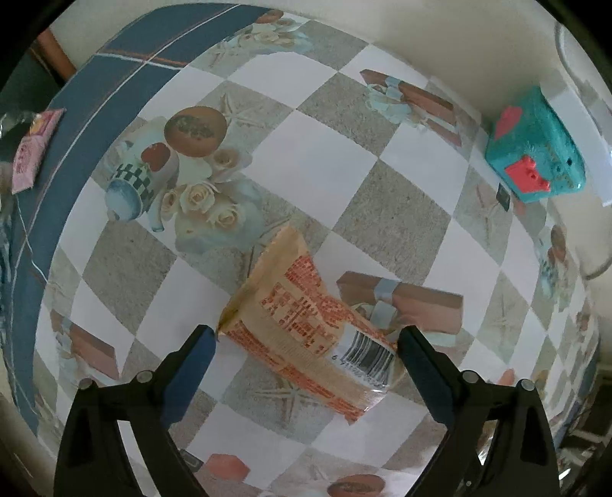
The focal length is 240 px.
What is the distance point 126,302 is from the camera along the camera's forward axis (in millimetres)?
120

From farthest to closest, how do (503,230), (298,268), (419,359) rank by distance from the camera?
1. (503,230)
2. (298,268)
3. (419,359)

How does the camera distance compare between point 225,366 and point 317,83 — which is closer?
point 225,366

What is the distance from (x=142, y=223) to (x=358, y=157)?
0.149 meters

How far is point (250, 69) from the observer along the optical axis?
0.141 m

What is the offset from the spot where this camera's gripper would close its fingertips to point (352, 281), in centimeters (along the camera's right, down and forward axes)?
(2.8, -2.4, 0.4)

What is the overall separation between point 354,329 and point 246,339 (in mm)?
49

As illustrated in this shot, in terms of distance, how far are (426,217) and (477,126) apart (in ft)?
0.466

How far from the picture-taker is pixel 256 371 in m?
0.125

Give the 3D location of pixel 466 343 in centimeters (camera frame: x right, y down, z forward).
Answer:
(12.1, 6.0, 13.8)

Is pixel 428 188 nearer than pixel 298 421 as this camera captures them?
No

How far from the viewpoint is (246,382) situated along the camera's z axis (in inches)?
4.88

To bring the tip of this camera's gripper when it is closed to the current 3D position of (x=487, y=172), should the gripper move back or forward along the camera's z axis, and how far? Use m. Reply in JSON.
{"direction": "forward", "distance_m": 0.024}

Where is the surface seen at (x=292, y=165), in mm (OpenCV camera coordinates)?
(-8, -60, 137)

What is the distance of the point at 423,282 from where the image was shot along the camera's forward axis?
0.453 feet

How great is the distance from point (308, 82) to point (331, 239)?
0.129 metres

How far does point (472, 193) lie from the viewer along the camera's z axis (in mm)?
149

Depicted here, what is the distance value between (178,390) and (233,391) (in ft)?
0.205

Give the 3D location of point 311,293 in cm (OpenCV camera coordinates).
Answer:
(0.3, 1.4, 10.4)

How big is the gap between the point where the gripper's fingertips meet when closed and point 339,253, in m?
0.045

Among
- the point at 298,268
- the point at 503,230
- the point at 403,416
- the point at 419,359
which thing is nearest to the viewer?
the point at 419,359

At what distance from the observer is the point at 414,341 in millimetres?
90

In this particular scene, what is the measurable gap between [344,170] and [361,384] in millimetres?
123

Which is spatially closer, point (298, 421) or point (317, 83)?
point (298, 421)

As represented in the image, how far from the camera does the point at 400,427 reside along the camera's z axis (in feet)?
0.424

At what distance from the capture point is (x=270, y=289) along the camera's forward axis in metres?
0.102

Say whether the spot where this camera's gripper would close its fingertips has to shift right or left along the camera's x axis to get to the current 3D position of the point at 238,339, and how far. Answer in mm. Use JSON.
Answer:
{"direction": "left", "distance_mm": 31}
